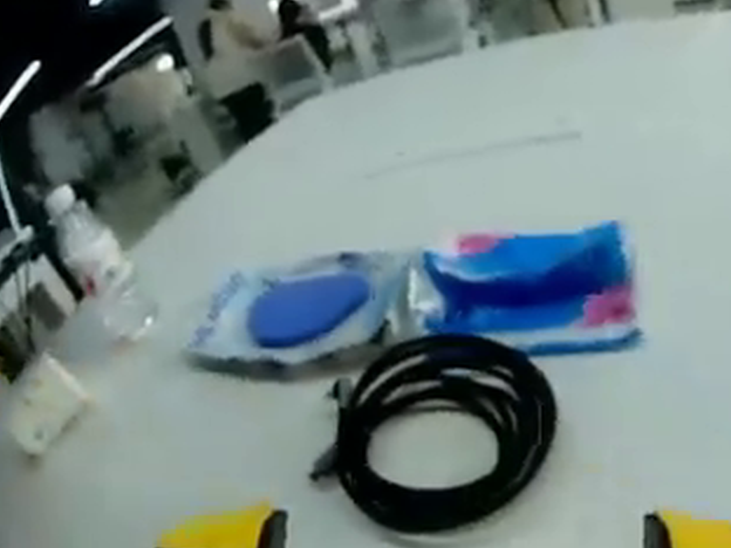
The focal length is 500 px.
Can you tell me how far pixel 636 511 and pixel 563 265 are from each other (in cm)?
14.7

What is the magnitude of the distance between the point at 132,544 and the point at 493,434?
24.1 cm

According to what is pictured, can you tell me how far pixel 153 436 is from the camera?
1.130ft

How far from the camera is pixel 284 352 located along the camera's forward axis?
34.5cm

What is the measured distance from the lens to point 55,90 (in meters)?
4.122

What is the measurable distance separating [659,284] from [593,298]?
4.3cm

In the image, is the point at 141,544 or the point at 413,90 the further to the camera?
the point at 413,90

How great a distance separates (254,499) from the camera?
10.11 inches

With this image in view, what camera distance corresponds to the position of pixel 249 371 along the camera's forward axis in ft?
1.180

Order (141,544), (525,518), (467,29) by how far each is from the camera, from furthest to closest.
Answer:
(467,29) → (141,544) → (525,518)

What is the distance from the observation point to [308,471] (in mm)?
258

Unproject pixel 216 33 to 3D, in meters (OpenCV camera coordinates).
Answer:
(-1.085, -1.631, 3.033)

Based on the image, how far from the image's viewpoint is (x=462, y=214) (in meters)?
0.416

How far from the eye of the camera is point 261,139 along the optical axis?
1049 mm

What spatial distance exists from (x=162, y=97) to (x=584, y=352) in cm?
526.7

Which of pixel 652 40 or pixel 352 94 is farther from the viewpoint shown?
pixel 352 94

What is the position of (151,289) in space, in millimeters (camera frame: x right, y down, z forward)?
(-280, 19, 601)
